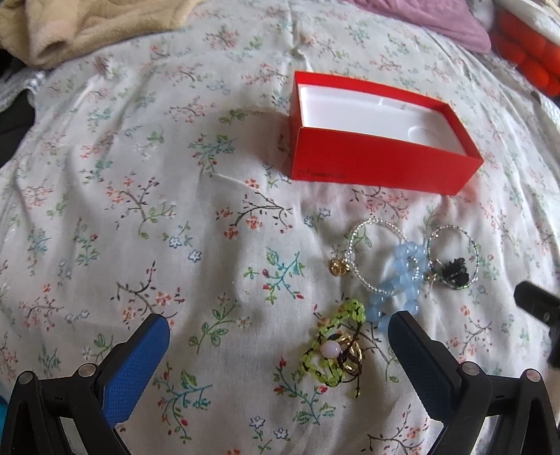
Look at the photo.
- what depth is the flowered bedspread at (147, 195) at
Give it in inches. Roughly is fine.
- About 8 in.
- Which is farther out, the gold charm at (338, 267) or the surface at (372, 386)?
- The gold charm at (338, 267).
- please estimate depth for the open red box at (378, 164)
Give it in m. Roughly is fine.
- About 0.19 m.
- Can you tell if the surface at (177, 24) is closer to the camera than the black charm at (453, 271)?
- No.
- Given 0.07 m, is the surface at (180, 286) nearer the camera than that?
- No.
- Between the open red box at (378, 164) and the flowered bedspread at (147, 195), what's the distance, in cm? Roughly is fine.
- About 20 cm.
